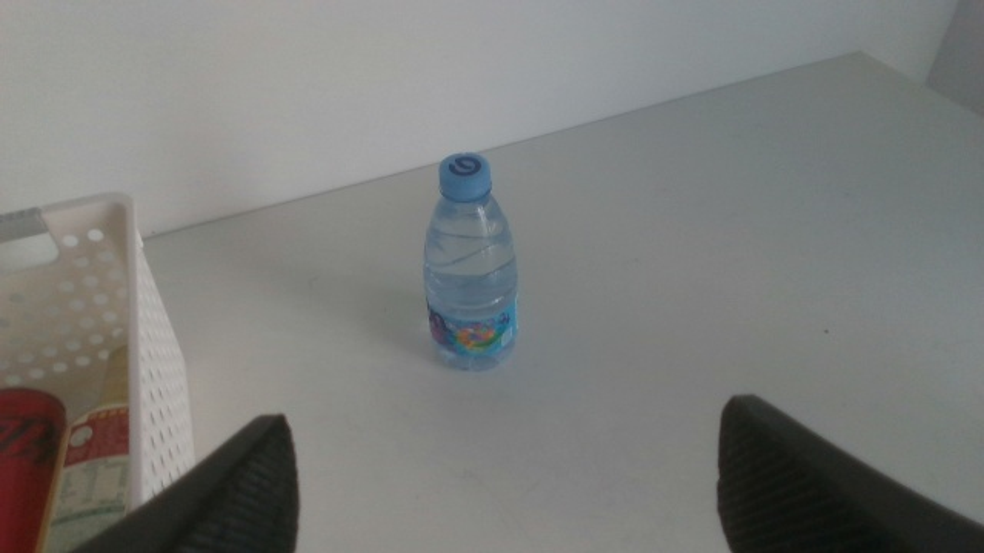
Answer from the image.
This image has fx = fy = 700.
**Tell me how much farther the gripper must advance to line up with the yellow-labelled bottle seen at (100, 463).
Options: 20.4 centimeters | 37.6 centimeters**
20.4 centimeters

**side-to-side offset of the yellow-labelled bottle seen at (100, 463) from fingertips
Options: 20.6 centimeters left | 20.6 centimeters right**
20.6 centimeters left

